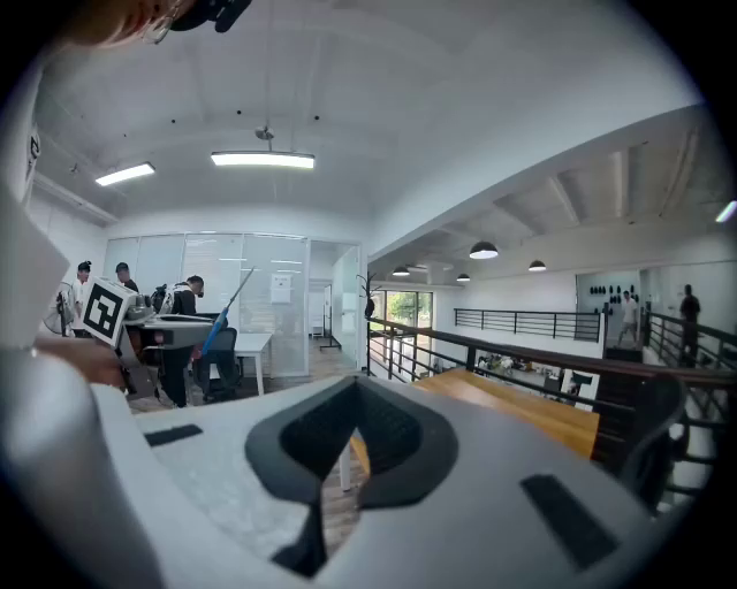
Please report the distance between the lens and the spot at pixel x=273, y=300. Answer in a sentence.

The camera sees the spot at pixel x=273, y=300 at a depth of 256.9 centimetres.

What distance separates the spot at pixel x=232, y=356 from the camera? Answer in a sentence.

The spot at pixel x=232, y=356 appears at a camera distance of 143.9 centimetres.

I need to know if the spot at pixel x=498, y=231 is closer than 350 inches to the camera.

yes

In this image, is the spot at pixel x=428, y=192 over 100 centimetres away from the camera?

yes

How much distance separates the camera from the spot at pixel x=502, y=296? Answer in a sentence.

The camera sees the spot at pixel x=502, y=296 at a depth of 568.2 centimetres.

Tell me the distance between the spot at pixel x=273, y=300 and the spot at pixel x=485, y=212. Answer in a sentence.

Taking depth into account, the spot at pixel x=273, y=300 and the spot at pixel x=485, y=212 are 511.4 centimetres apart.

